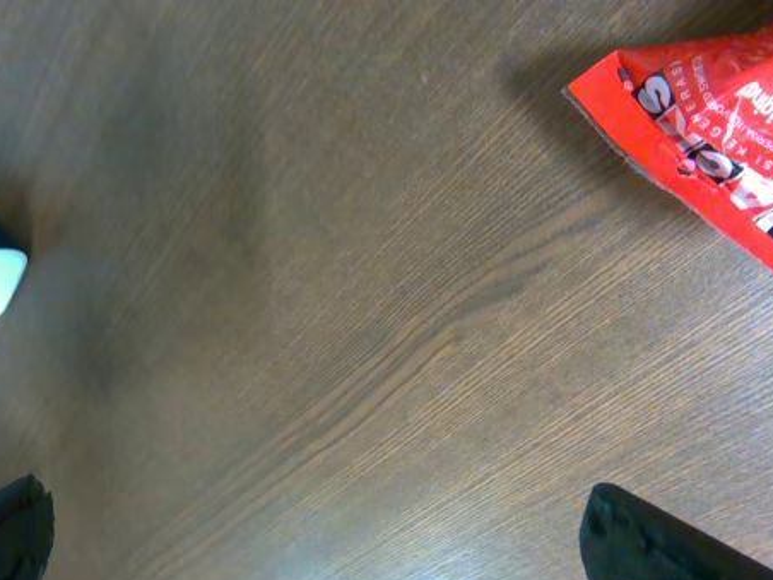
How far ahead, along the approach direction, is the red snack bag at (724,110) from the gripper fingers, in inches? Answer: ~5.9 in
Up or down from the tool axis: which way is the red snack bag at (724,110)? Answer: Up
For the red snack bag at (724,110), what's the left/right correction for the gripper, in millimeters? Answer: Right: 154 mm
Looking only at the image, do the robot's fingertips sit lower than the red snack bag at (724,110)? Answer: Yes
